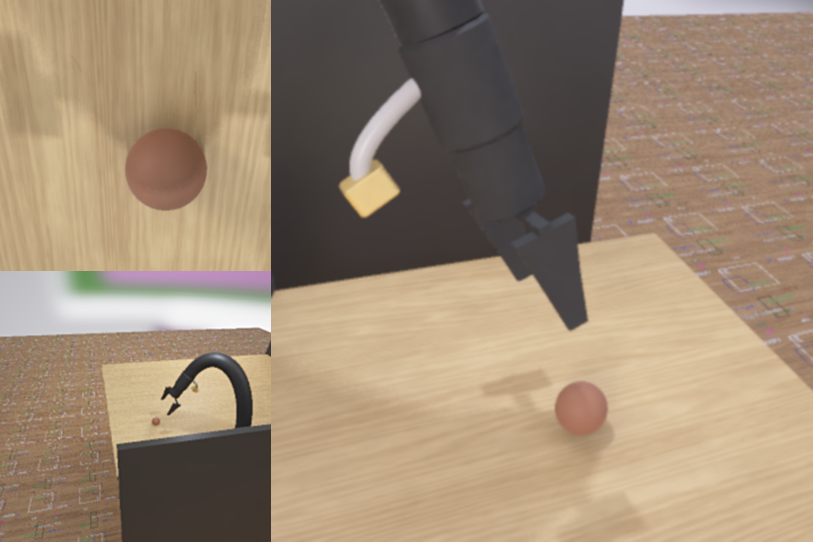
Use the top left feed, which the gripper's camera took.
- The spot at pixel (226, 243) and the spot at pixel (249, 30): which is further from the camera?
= spot at pixel (226, 243)
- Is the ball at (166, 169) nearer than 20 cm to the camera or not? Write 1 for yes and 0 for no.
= 0
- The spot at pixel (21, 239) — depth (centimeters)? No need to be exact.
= 39
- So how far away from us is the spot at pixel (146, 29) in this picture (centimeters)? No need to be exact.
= 26
